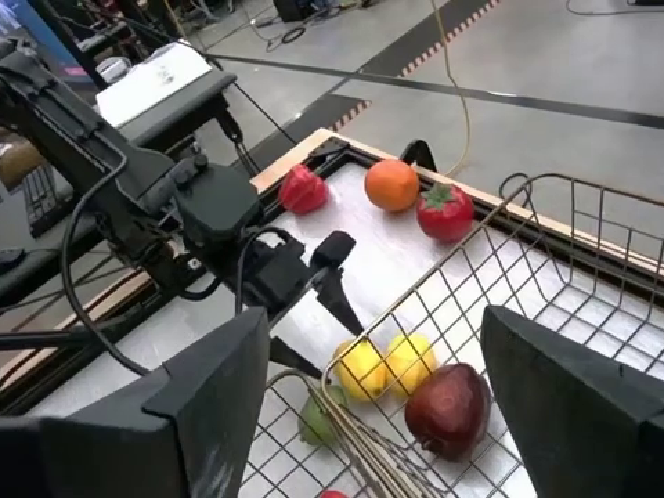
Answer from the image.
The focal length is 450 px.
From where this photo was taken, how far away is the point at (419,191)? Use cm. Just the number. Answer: 67.0
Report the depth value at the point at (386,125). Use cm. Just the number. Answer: 283.2
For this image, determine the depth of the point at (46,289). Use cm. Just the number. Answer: 105.6
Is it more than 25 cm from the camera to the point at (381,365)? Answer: Yes
